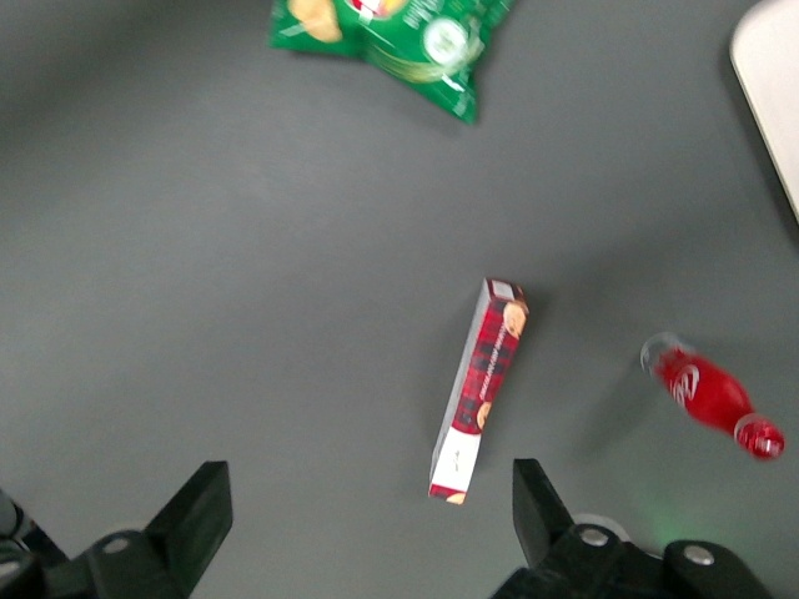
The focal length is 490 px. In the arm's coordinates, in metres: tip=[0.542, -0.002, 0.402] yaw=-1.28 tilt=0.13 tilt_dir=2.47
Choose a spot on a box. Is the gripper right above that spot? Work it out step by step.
Box: pixel (501, 312)
Spot straight below the gripper: (427, 268)
Error right in the picture ≈ 0.075 m
Error up in the picture ≈ -0.029 m
Picture right, in the arm's axes = (cos(yaw), sin(yaw)) = (cos(-1.28), sin(-1.28)) = (0.287, -0.958)
Picture up, in the arm's axes = (-sin(yaw), cos(yaw)) = (0.958, 0.287)
Move = error right × picture right + error up × picture up = 0.075 × (0.287, -0.958) + (-0.029) × (0.958, 0.287) = (-0.006, -0.080) m
New position = tip + move = (0.542, -0.002) + (-0.006, -0.080) = (0.536, -0.082) m
Distance to move = √((-0.006)² + (-0.080)²) = 0.080 m
Lined up (within 0.02 m)? 0.080 ≥ 0.02, so no
